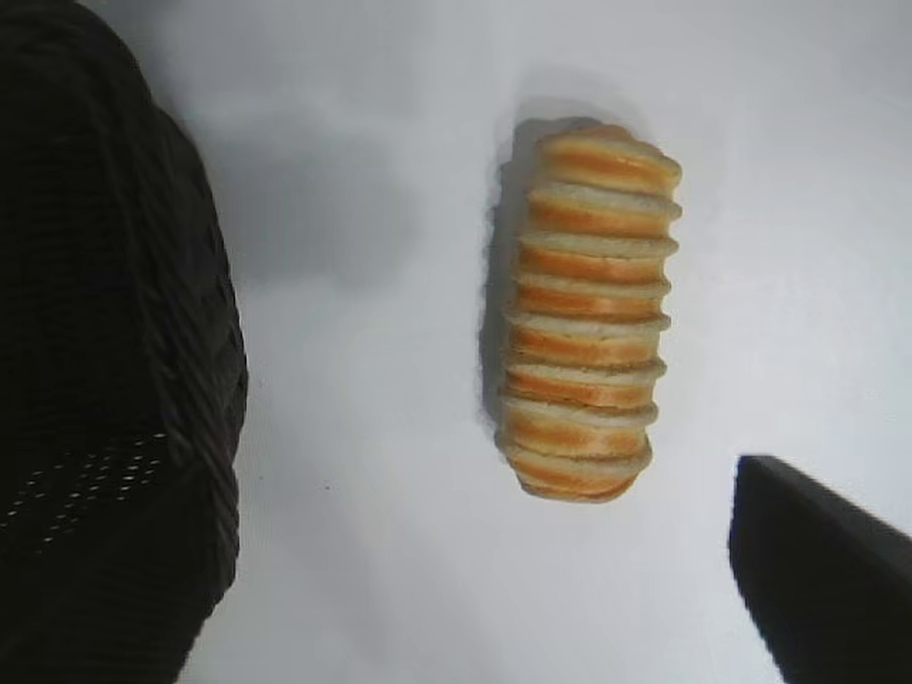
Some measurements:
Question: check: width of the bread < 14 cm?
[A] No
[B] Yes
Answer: B

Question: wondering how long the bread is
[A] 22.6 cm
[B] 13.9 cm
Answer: B

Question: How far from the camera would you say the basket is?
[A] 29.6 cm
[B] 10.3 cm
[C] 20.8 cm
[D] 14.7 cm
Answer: A

